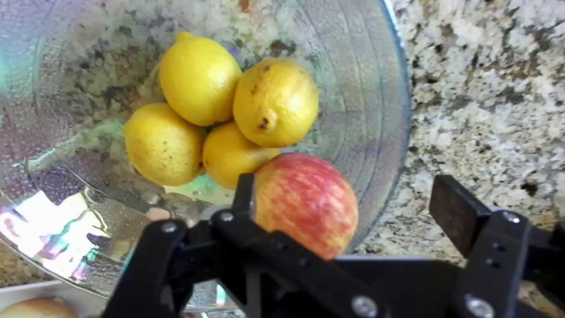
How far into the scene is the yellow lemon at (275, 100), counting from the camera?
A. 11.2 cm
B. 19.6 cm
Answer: B.
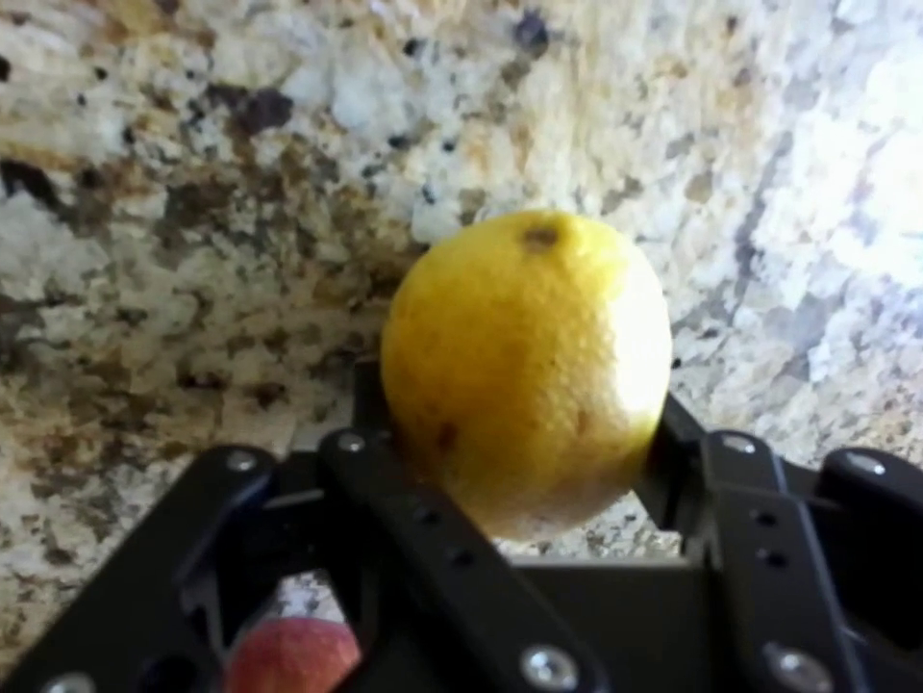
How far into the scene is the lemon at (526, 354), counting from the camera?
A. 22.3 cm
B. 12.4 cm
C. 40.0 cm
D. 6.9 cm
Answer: B.
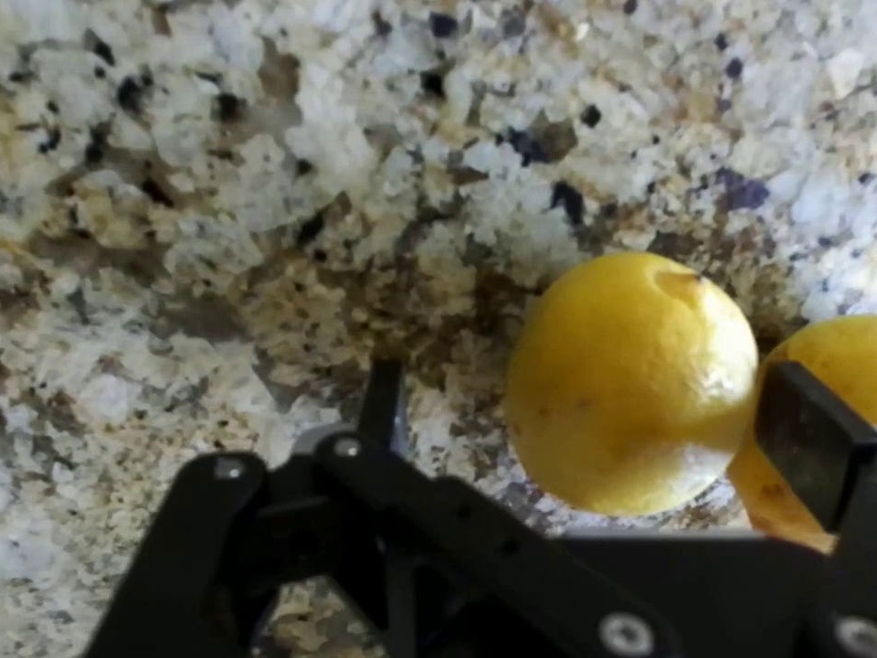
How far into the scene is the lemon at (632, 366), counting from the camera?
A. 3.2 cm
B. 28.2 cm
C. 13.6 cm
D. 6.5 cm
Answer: C.
